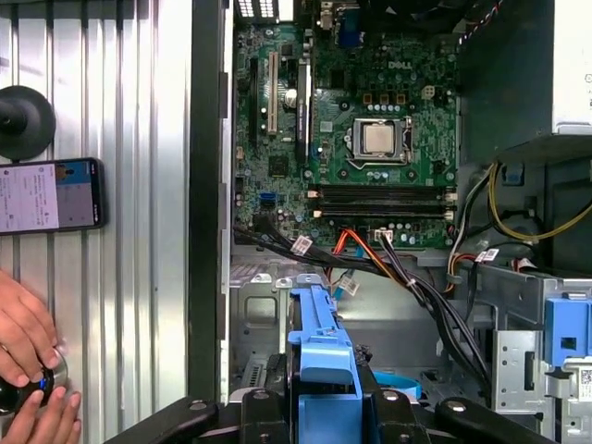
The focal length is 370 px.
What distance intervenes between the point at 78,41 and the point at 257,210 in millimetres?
285

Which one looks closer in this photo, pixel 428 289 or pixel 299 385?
pixel 299 385

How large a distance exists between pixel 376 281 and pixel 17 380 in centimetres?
38.9

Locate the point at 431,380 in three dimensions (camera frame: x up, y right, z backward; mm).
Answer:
(-173, 152, -408)

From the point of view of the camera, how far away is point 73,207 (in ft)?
1.319

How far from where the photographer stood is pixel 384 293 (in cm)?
42.0

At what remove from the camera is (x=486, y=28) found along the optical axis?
357 mm

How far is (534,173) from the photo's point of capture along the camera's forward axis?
41.2cm

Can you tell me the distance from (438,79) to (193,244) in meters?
0.327

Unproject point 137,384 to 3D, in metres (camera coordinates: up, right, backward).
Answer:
(-0.183, -0.184, -0.420)

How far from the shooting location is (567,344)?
0.252m

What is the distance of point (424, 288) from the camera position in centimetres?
34.8

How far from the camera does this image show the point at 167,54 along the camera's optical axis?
0.414 m

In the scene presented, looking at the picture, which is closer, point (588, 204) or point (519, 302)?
point (519, 302)

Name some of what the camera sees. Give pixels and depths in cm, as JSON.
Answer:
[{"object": "phone", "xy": [46, 196], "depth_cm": 40.2}, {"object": "disk", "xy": [319, 355], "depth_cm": 12.3}]

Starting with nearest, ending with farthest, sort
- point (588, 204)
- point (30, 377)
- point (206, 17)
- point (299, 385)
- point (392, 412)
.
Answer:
point (392, 412)
point (299, 385)
point (206, 17)
point (588, 204)
point (30, 377)

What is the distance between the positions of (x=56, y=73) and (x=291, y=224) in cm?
32.0

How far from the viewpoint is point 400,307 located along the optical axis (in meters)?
0.421
